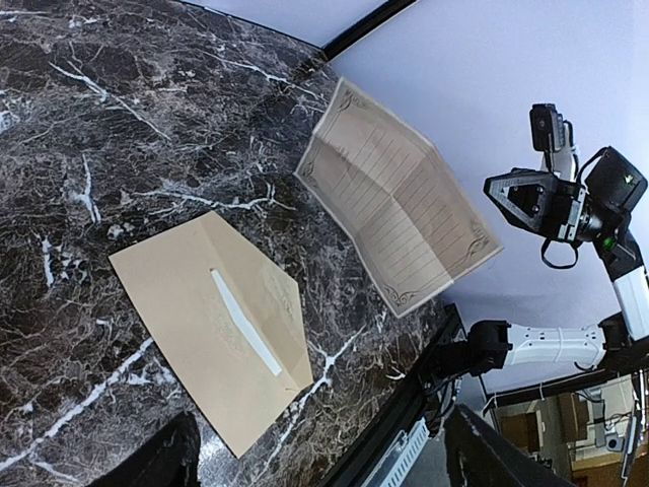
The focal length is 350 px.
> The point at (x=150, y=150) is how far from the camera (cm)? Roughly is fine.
33
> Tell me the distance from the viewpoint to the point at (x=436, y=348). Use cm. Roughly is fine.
62
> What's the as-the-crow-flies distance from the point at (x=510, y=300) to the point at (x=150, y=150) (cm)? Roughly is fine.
78
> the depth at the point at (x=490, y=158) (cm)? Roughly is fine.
69
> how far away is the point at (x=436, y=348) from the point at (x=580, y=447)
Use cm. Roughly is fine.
600
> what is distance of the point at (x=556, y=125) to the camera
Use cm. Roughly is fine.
31
